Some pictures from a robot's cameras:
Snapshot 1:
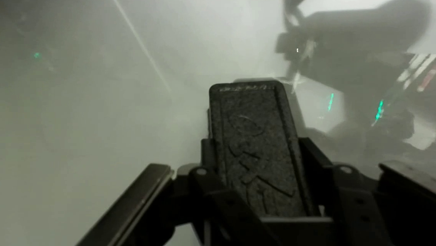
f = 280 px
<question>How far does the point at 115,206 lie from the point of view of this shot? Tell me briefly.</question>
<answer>Around 9.8cm.</answer>
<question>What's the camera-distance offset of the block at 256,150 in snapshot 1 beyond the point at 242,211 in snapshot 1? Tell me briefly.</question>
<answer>About 5.8cm further away.</answer>
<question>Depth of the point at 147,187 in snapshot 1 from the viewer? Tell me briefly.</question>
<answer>Maybe 11.0cm.</answer>
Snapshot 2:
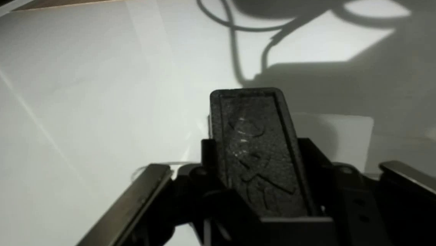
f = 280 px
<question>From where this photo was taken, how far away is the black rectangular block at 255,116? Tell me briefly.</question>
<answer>About 16.6cm.</answer>
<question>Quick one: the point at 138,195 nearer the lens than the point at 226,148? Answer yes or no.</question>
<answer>yes</answer>
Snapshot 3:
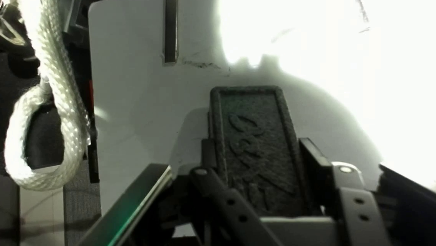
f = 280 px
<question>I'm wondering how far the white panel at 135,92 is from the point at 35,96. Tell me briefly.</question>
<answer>I get 13.3cm.</answer>
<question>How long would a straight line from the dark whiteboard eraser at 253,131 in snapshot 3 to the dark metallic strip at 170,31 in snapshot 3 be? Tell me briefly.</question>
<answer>Straight line: 12.1cm.</answer>
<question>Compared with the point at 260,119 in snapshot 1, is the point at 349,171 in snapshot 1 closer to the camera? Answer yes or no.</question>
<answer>yes</answer>
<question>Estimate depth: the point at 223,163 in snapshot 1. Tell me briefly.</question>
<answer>Approximately 14.6cm.</answer>
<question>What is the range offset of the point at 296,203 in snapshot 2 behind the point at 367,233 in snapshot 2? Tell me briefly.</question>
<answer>Around 5.1cm deeper.</answer>
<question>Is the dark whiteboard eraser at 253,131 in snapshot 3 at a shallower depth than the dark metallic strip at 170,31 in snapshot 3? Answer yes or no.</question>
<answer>yes</answer>
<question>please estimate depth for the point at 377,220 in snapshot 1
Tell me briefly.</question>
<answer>The camera is 9.0cm from the point at 377,220 in snapshot 1.</answer>
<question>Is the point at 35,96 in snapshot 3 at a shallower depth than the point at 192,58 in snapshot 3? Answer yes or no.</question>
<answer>no</answer>
